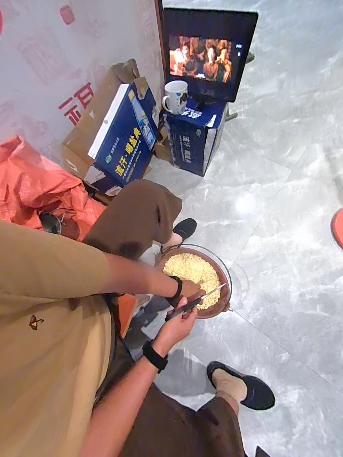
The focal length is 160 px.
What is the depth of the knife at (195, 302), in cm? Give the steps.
Edges: (165, 316), (224, 286)
Real size across the line of sight: about 18.7 cm
Size in the image = sqrt((224 - 165)^2 + (316 - 286)^2) = 66 px
Depth = focal length * real size / size in the image = 160 * 18.7 / 66 = 45.3 cm
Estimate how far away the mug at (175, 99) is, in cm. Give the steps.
Edges: (174, 80), (174, 114)
Real size across the line of sight: about 13.5 cm
Size in the image = 114 - 80 = 34 px
Depth = focal length * real size / size in the image = 160 * 13.5 / 34 = 63.5 cm
